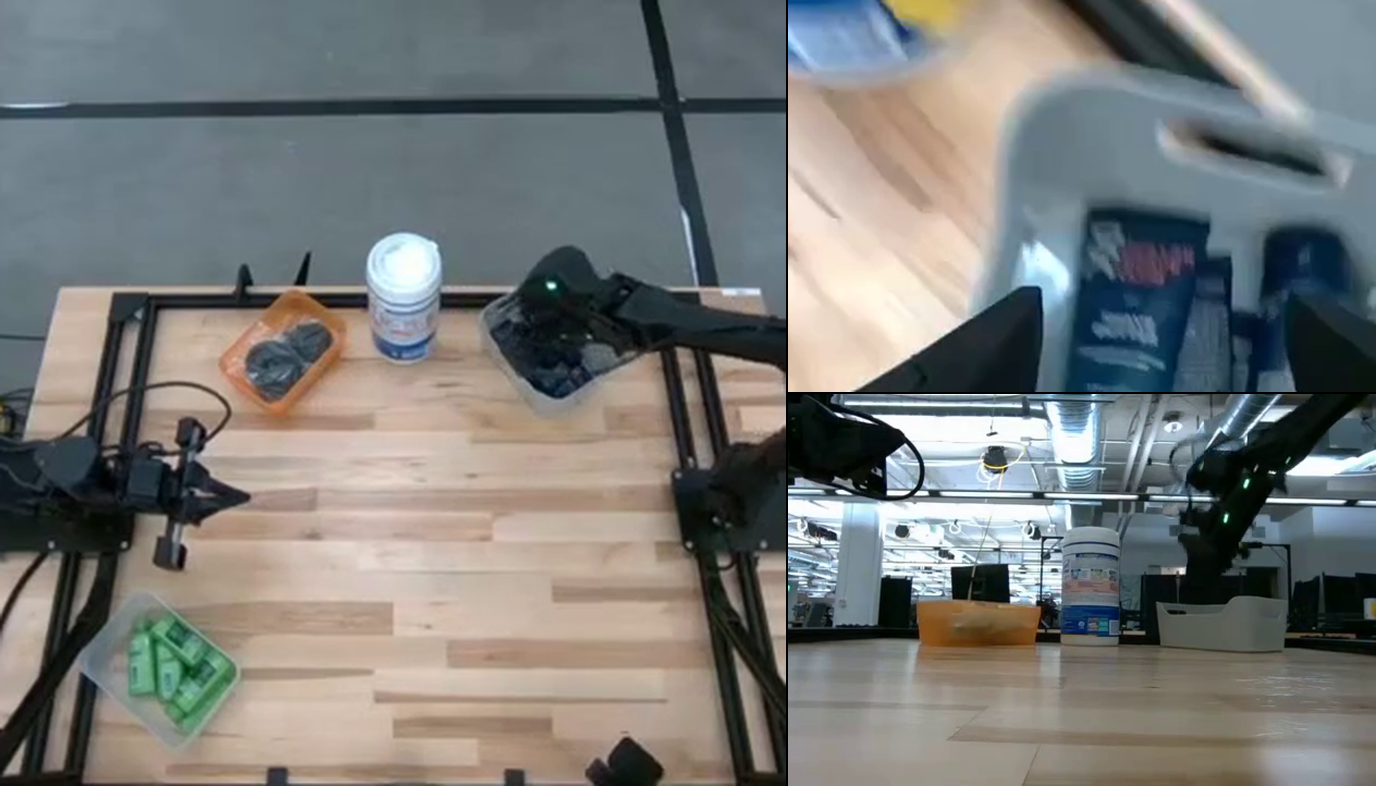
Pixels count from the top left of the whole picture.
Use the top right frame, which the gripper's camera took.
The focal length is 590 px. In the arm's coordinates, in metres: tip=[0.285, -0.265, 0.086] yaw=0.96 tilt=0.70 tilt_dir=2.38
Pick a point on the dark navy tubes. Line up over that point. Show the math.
Dark navy tubes: at (1136, 345)
Going straight down, the gripper lands at: (1122, 345)
Offset right in the picture ≈ 0.004 m
Offset up in the picture ≈ 0.000 m
Picture right, in the arm's axes = (cos(yaw), sin(yaw)) = (cos(0.96), sin(0.96)) = (0.574, 0.819)
Picture up, in the arm's axes = (-sin(yaw), cos(yaw)) = (-0.819, 0.574)
Move = offset right × picture right + offset up × picture up = 0.004 × (0.574, 0.819) + 0.000 × (-0.819, 0.574) = (0.002, 0.003) m
Target = tip + move = (0.285, -0.265) + (0.002, 0.003) = (0.287, -0.262) m
Distance to move = √(0.002² + 0.003²) = 0.004 m
Lined up before moving (within 0.02 m)? 0.004 < 0.02, so yes
